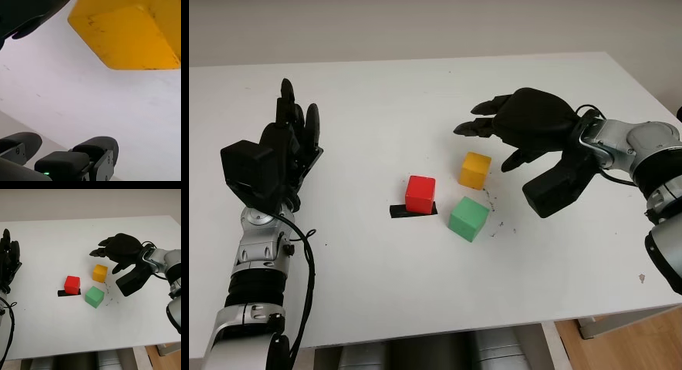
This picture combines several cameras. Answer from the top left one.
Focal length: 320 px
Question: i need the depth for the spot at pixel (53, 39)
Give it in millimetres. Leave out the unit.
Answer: 299

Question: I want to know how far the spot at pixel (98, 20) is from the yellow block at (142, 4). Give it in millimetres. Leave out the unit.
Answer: 26

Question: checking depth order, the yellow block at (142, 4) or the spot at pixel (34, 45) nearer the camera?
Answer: yellow block at (142, 4)

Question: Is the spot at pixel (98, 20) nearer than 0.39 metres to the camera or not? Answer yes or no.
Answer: Yes

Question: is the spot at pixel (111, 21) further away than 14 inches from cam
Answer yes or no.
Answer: No

